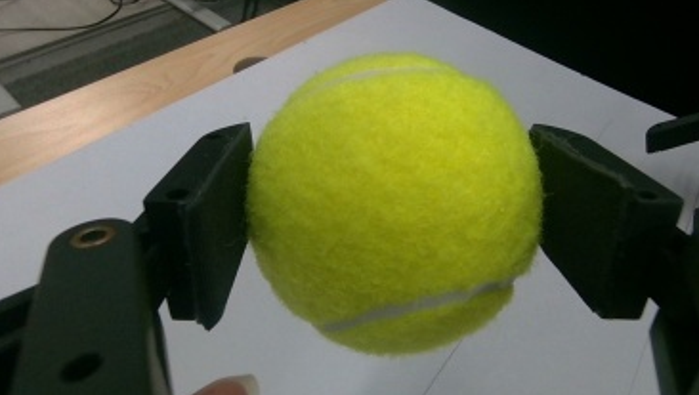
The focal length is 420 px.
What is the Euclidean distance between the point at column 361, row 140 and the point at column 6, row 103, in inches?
about 63.0 in
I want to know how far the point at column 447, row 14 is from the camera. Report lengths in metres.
about 0.520 m
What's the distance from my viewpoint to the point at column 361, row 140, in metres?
about 0.081 m
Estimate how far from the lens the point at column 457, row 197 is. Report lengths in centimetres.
about 8.0 cm
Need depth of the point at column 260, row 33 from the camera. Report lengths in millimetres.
about 493 mm
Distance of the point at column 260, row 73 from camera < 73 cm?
yes
